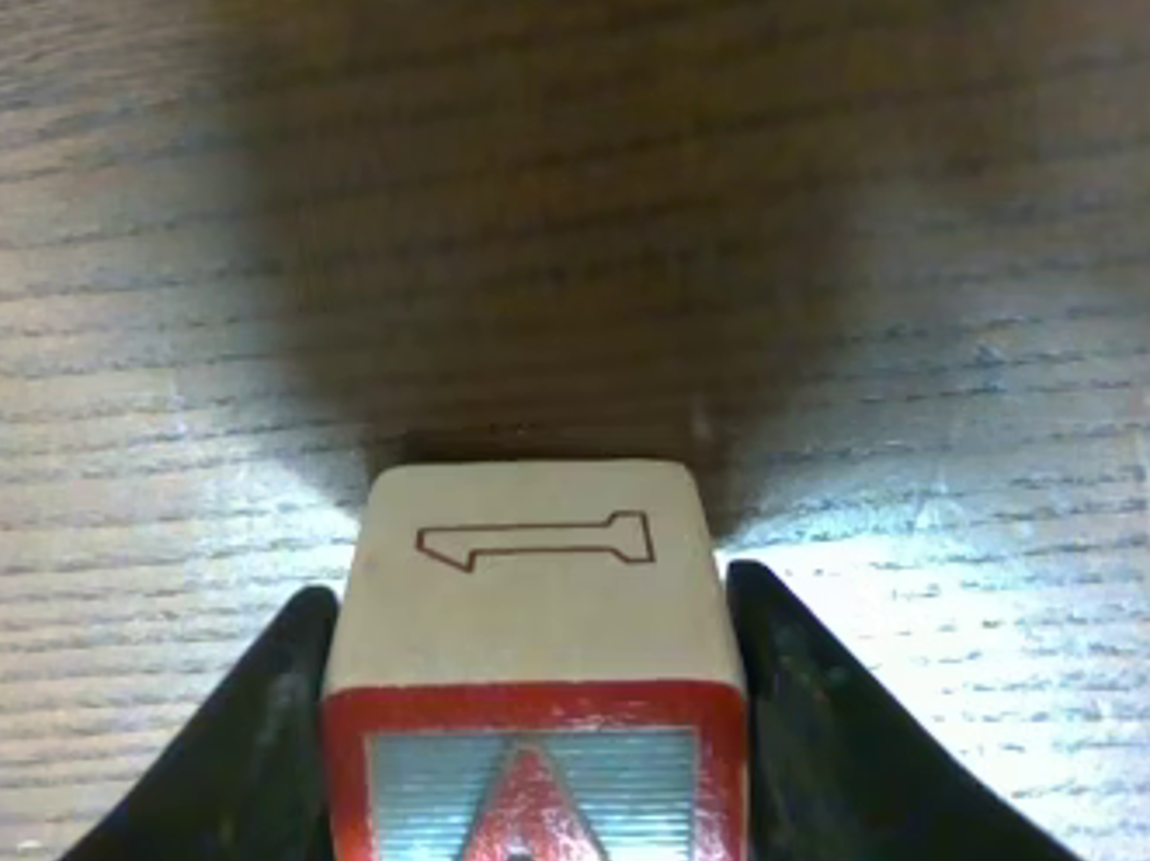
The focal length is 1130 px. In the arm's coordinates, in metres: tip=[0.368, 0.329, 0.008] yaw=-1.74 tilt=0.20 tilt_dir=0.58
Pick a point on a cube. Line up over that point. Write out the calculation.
Cube: at (536, 709)
Where the gripper would land: (504, 679)
Offset right in the image ≈ 0.004 m
Offset up in the image ≈ 0.009 m (measured in the arm's xy plane; from this camera angle, the point appears below the landing spot)
Image right, in the arm's axes = (cos(yaw), sin(yaw)) = (cos(-1.74), sin(-1.74)) = (-0.168, -0.986)
Image up, in the arm's axes = (-sin(yaw), cos(yaw)) = (0.986, -0.168)
Move = offset right × image right + offset up × image up = 0.004 × (-0.168, -0.986) + 0.009 × (0.986, -0.168) = (0.008, -0.005) m
Target = tip + move = (0.368, 0.329) + (0.008, -0.005) = (0.376, 0.324) m
Distance to move = √(0.008² + (-0.005)²) = 0.009 m
Lined up before the move (within 0.02 m)? 0.009 < 0.02, so yes
